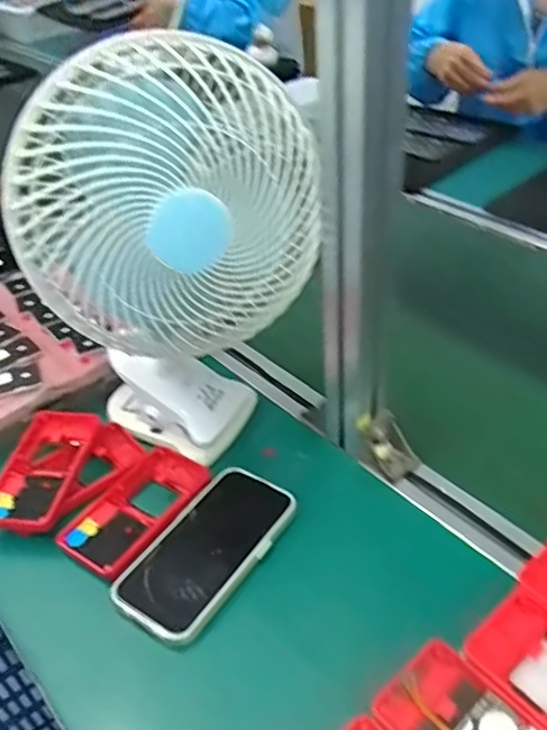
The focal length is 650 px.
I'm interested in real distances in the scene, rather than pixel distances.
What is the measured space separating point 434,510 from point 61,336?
0.417 meters

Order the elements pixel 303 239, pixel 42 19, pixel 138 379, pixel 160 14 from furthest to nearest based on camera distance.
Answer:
pixel 42 19
pixel 160 14
pixel 138 379
pixel 303 239

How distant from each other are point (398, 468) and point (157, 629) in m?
0.238

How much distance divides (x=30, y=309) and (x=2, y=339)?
61mm

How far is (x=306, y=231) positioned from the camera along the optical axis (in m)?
0.475

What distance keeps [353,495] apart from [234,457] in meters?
0.115

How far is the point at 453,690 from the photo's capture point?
36.0cm

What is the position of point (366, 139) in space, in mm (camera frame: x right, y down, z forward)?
(58, -138, 408)

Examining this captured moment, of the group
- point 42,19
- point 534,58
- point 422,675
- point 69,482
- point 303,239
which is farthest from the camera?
point 42,19

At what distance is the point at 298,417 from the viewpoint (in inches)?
24.76

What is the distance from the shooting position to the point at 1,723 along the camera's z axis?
1.003 m

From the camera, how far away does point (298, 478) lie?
0.568 metres

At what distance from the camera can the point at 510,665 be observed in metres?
0.373

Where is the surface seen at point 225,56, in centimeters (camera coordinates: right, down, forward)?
(-3.0, -19.6, 42.7)

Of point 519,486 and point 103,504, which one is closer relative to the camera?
point 103,504

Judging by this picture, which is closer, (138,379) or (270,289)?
(270,289)

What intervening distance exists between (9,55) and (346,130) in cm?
230.6

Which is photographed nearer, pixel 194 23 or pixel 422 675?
pixel 422 675

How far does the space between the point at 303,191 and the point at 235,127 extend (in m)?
0.068

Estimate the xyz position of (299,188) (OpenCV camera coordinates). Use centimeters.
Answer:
(1.8, -12.1, 45.6)

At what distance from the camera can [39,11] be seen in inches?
90.81

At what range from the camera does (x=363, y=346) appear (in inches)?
19.97

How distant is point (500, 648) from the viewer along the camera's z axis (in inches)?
14.90
